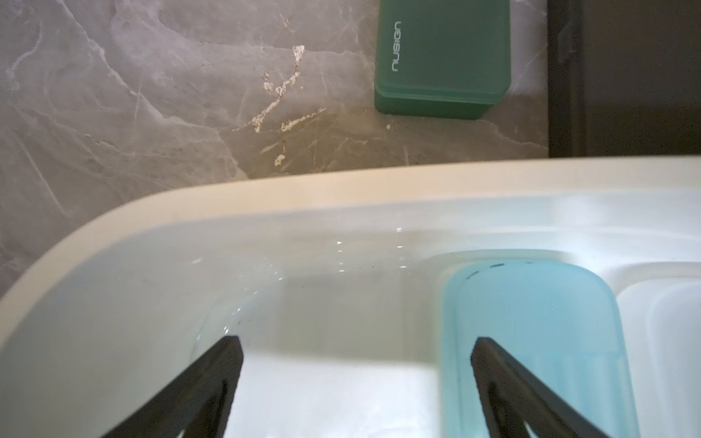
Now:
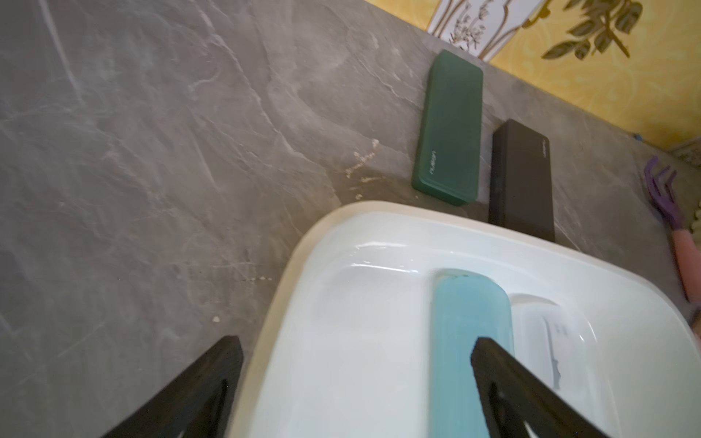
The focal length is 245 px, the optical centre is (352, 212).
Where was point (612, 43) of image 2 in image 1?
out of view
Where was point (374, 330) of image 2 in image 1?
[329, 383]
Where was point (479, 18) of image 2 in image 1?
out of view
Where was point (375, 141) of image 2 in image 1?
[298, 50]
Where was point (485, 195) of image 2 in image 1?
[537, 75]
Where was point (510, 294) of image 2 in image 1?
[610, 274]
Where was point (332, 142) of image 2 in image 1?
[224, 79]
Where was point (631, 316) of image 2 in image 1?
out of view
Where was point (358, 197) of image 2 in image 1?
[279, 161]
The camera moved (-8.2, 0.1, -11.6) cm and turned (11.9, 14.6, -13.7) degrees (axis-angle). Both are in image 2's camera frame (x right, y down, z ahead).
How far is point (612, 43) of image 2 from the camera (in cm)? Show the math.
In image 1: out of view, so can't triangulate
Depth ≈ 36.5 cm
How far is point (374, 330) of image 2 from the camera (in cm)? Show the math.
In image 1: (329, 383)
Lens distortion: small, but non-square pixels can throw off triangulation
Depth ≈ 21.5 cm
